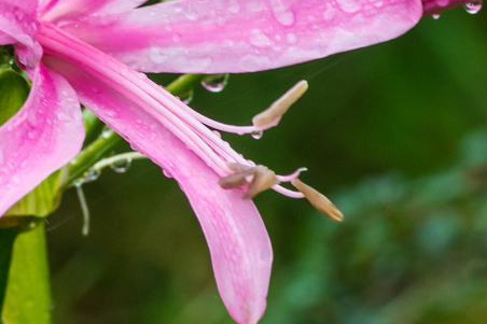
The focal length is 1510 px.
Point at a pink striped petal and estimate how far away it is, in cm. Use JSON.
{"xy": [261, 24], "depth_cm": 21.2}
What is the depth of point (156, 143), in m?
0.211
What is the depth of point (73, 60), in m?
0.215
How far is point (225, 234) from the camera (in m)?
0.207
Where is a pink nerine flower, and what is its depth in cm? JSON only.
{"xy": [129, 37], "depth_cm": 21.7}
